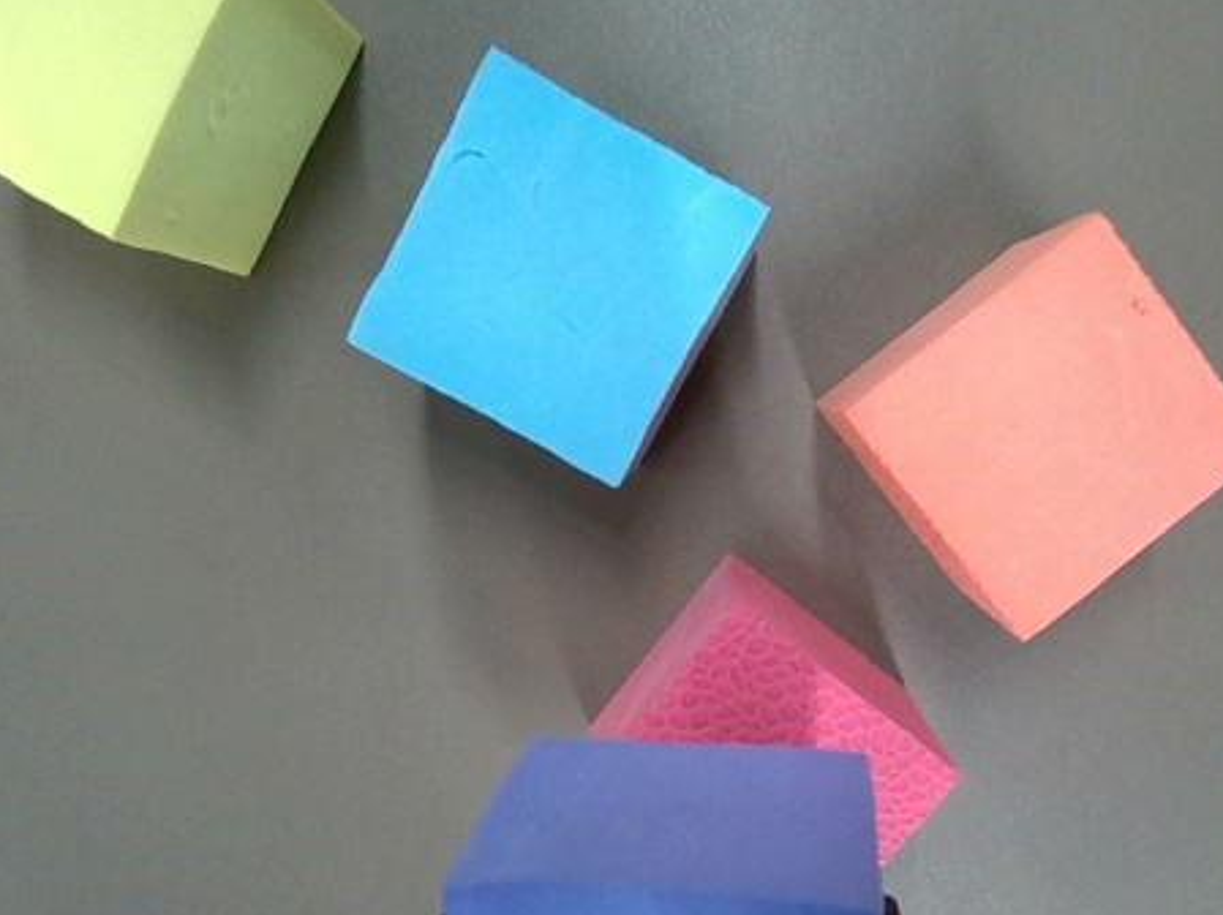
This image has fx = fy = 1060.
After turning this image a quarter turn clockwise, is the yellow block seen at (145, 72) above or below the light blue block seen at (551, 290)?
above
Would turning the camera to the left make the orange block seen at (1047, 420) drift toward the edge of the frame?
yes
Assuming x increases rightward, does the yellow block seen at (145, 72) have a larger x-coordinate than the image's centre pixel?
no
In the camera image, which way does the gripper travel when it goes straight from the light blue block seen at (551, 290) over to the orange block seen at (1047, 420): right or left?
right
